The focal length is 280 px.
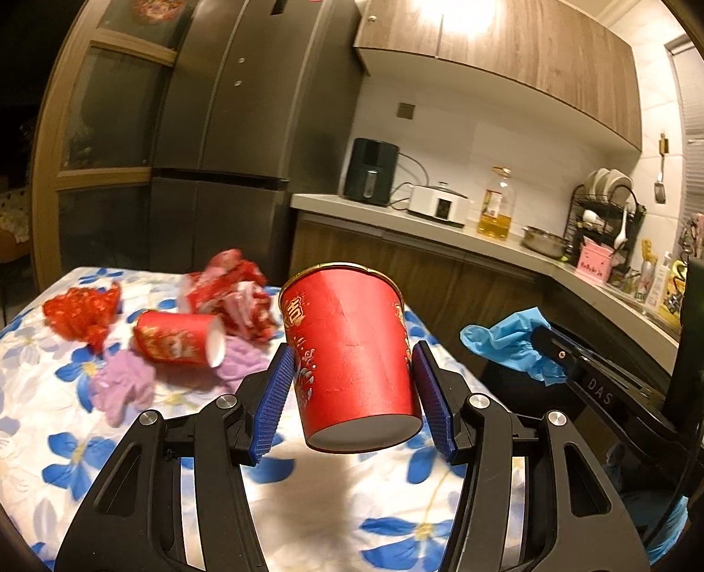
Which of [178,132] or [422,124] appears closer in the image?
[178,132]

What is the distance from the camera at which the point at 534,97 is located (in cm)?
85.0

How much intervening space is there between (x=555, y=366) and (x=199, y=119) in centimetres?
122.1

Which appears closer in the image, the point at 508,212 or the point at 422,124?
the point at 508,212

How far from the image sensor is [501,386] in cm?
36.5

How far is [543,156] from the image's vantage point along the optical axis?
114.6cm

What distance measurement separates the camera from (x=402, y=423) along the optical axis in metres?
0.097

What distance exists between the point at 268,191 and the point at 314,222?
209 millimetres

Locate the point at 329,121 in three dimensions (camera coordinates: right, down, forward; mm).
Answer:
(-98, -709, 1052)

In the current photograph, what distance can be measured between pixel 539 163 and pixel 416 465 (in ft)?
5.253

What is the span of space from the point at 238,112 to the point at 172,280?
0.677 meters

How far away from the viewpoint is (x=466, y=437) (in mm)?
64

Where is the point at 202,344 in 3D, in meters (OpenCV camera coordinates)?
(-0.139, 0.055, 0.229)

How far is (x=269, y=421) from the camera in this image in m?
0.079

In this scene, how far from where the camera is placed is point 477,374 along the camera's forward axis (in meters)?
1.022

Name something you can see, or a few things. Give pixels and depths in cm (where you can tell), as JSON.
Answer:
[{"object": "smaller red cup", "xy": [175, 339], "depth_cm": 22.0}, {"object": "big red paper cup", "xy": [350, 360], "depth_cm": 10.2}, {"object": "flowered table", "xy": [68, 423]}, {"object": "blue glove", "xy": [507, 344], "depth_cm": 18.3}, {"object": "red plastic bag", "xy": [81, 312]}]

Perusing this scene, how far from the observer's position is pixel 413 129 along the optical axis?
50.79 inches

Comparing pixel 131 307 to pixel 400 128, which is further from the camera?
pixel 400 128
